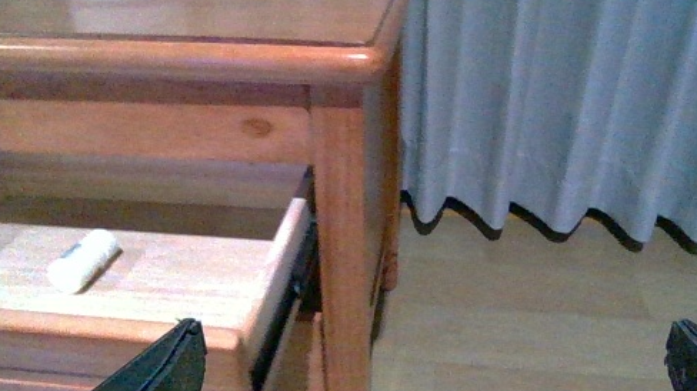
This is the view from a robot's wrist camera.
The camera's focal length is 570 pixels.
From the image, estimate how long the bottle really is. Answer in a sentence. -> The object referred to as the bottle is roughly 58 mm long.
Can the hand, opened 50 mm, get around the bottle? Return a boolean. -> true
